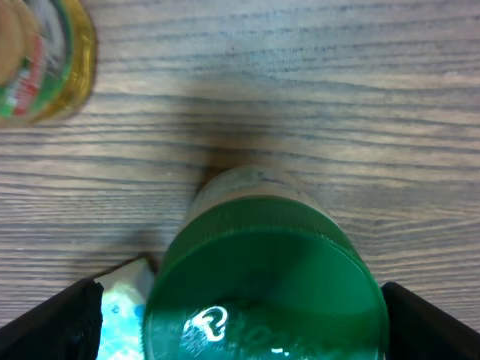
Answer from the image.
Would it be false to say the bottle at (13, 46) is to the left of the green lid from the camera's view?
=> no
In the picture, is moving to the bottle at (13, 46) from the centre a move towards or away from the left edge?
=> towards
